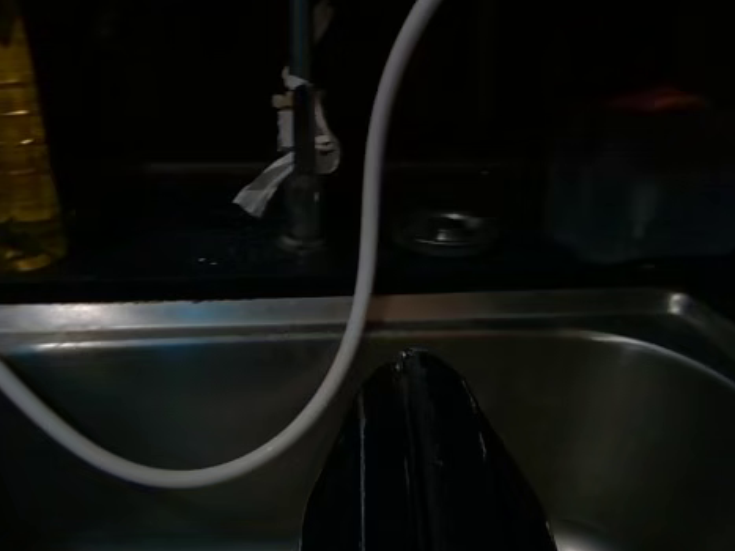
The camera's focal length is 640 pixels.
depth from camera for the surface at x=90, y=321 403 millimetres
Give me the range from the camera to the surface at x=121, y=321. 405 millimetres
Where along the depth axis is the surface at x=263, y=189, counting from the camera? 400 millimetres
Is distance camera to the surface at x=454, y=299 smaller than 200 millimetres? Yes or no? no
